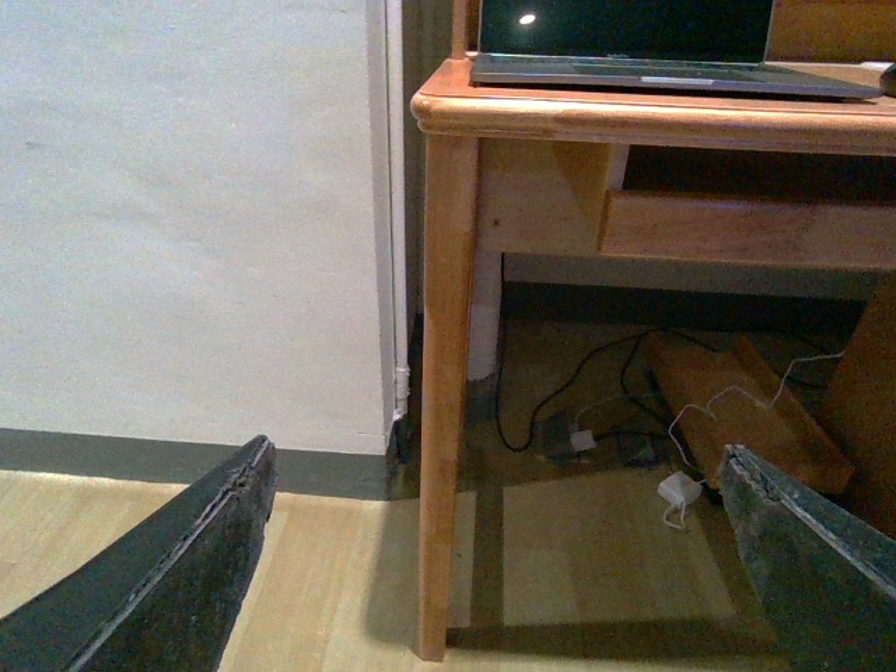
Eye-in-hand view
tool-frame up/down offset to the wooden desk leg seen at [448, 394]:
9.2 inches down
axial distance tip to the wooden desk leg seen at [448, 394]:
13.9 inches
